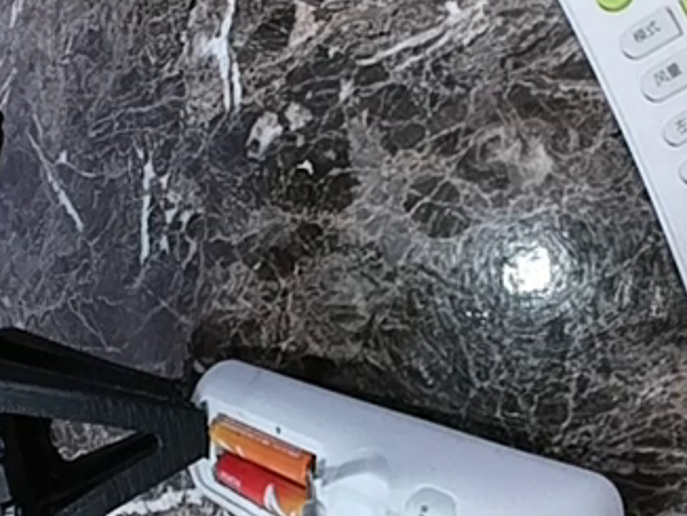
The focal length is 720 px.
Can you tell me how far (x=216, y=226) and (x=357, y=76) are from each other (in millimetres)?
73

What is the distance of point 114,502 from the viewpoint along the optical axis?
7.67 inches

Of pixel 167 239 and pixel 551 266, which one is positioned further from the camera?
pixel 167 239

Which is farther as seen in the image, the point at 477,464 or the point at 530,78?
the point at 530,78

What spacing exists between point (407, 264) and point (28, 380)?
0.109m

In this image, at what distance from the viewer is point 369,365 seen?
191 millimetres

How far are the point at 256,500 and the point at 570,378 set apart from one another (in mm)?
91

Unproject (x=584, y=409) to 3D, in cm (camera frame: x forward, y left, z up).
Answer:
(14.9, -5.3, -3.2)

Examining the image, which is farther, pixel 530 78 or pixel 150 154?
pixel 150 154

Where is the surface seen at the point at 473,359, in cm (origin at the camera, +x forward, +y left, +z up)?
(16.9, -3.1, -2.4)

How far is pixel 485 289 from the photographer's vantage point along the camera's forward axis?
16.7 centimetres

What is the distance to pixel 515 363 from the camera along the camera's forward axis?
16.1 cm

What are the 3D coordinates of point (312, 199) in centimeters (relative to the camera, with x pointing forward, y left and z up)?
(20.6, 0.9, 1.7)

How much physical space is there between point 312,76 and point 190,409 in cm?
10.3

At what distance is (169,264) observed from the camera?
0.838ft

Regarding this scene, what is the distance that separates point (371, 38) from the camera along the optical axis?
192mm

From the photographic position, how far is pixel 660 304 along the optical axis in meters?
0.138

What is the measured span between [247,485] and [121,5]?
20.9 centimetres

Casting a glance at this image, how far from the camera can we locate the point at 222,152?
235 millimetres

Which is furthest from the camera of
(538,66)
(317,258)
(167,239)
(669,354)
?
(167,239)

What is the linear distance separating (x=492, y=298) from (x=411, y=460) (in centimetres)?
4.3

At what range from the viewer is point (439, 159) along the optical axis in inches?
6.96

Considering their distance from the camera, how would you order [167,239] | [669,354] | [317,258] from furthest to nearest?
1. [167,239]
2. [317,258]
3. [669,354]
